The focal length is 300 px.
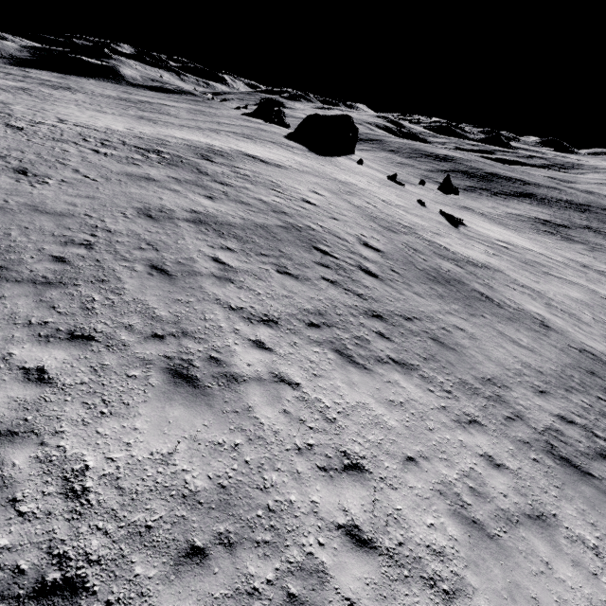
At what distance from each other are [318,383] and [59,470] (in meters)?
4.62

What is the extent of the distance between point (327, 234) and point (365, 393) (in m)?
9.57

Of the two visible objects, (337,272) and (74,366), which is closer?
(74,366)

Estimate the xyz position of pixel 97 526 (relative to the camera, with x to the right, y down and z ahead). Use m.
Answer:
(-2.55, 2.77, 3.75)

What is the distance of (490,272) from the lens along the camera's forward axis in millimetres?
18547

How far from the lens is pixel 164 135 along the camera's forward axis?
27219 millimetres

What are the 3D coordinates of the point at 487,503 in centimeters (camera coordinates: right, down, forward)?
(358, 390, 589)

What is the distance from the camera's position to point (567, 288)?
70.8 ft

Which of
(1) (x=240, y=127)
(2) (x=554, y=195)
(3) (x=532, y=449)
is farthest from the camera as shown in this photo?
(2) (x=554, y=195)

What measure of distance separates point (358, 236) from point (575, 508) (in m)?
13.0

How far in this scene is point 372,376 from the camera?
308 inches

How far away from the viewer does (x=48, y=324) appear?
6.17m

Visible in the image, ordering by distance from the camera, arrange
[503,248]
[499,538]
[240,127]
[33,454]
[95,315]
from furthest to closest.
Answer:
[240,127] → [503,248] → [95,315] → [499,538] → [33,454]

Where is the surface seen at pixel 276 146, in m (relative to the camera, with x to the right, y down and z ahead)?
(-3.42, -20.61, 39.84)

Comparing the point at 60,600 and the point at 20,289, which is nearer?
the point at 60,600

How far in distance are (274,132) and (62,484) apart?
63.1 metres

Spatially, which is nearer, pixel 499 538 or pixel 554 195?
pixel 499 538

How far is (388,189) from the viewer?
1459 inches

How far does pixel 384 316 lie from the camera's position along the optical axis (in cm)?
1057

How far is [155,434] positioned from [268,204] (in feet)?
45.1

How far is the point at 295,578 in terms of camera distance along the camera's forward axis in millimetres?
3924

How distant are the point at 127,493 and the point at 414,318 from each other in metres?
9.78

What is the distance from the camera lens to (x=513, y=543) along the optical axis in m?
5.40
